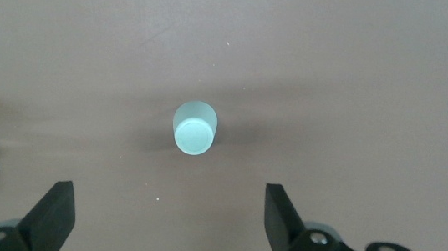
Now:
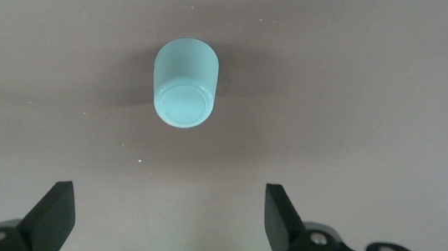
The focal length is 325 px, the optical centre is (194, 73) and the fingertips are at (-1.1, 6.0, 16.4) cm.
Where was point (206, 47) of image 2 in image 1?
[210, 108]
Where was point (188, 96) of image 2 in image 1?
[197, 131]
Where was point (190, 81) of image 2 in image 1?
[199, 120]
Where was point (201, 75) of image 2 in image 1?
[206, 117]
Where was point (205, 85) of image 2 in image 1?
[208, 124]
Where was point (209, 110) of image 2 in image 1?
[210, 141]
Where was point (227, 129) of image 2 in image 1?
[226, 172]
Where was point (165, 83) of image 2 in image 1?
[181, 122]
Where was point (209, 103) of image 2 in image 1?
[211, 136]
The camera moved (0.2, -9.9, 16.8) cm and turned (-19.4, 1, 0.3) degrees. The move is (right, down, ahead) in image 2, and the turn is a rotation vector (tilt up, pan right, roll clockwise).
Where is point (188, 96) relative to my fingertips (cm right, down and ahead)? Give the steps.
Match in image 1: (197, 131)
Lens distortion: small
Corrected for the turn = (197, 131) rotated by (19.4, -1, -0.3) degrees = (191, 20)
Parallax in y = 20 - 96 = -76 px
Pixels from centre = 20 - 73 = -53 px
Depth = (focal length × move down - pixels from centre × move ahead) / parallax = (325 × (-9.9) - (-53) × 16.8) / (-76) = (-3217.5 - (-890.4)) / (-76) = -2327.1 / (-76) = 30.6 cm
Right of the camera = (x - centre x) × depth / focal length = (188 - 194) × 30.6 / 325 = -0.6 cm
Down from the camera = (y - centre y) × depth / focal length = (96 - 73) × 30.6 / 325 = 2.2 cm
From the fingertips = (right, down, depth) - fingertips = (-0.6, 2.2, 30.6) - (-1.1, 6.0, 16.4) = (0.5, -3.8, 14.2) cm
Is that point where the fingertips would close? no
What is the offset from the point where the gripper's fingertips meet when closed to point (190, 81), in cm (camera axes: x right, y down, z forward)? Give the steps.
Match in image 1: (199, 120)
Lens distortion: small
Corrected for the turn = (199, 120) rotated by (19.4, -1, -0.3) degrees = (193, 9)
Parallax in y = 9 - 81 = -72 px
Pixels from centre = 9 - 73 = -64 px
Depth = (focal length × move down - pixels from centre × move ahead) / parallax = (325 × (-9.9) - (-64) × 16.8) / (-72) = (-3217.5 - (-1075.2)) / (-72) = -2142.3 / (-72) = 29.8 cm
Right of the camera = (x - centre x) × depth / focal length = (190 - 194) × 29.8 / 325 = -0.4 cm
Down from the camera = (y - centre y) × depth / focal length = (81 - 73) × 29.8 / 325 = 0.7 cm
From the fingertips = (right, down, depth) - fingertips = (-0.4, 0.7, 29.8) - (-1.1, 6.0, 16.4) = (0.7, -5.3, 13.4) cm
Is that point where the fingertips would close? no
